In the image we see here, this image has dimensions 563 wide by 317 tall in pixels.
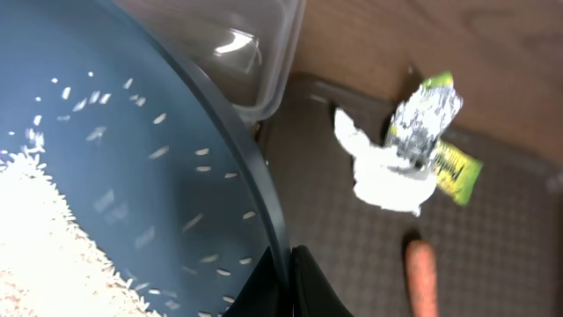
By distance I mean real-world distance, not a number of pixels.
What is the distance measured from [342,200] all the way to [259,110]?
0.493ft

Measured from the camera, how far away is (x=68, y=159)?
141mm

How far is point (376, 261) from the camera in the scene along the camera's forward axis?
0.30 metres

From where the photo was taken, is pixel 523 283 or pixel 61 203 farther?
pixel 523 283

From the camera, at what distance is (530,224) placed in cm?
35.6

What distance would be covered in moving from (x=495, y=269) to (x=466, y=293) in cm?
5.0

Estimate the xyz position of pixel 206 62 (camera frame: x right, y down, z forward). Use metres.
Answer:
(-0.081, -0.101, 0.297)

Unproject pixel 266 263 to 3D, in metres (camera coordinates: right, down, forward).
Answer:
(-0.005, 0.029, 0.079)

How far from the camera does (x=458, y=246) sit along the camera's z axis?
0.33 m

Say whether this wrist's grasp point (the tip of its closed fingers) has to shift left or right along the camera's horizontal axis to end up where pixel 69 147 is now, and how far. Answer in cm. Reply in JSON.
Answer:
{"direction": "left", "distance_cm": 10.4}

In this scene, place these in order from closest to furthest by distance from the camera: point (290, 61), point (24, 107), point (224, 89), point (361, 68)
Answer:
point (24, 107)
point (224, 89)
point (290, 61)
point (361, 68)

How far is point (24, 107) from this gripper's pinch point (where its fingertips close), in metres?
0.14

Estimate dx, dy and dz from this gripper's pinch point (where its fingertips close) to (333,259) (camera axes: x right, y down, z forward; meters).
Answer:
(0.052, 0.068, 0.196)

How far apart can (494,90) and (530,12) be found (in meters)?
0.15

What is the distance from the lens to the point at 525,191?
0.36 metres

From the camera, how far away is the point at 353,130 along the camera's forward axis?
31.5cm

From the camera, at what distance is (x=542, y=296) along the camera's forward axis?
343 mm

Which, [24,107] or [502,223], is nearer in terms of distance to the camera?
[24,107]

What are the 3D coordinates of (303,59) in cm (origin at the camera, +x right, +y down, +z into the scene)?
(2.2, -11.4, 32.6)

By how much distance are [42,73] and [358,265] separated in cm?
29.2

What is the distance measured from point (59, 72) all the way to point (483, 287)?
0.43 m

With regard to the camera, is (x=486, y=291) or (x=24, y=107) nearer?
(x=24, y=107)

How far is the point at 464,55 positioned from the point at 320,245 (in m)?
0.32

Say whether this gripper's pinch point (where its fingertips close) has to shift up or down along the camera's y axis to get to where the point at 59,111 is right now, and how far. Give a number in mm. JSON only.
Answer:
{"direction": "up", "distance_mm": 56}

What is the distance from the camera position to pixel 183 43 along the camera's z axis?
0.30m

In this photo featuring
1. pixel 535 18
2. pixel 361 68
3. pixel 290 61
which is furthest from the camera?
pixel 535 18

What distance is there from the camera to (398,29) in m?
0.36
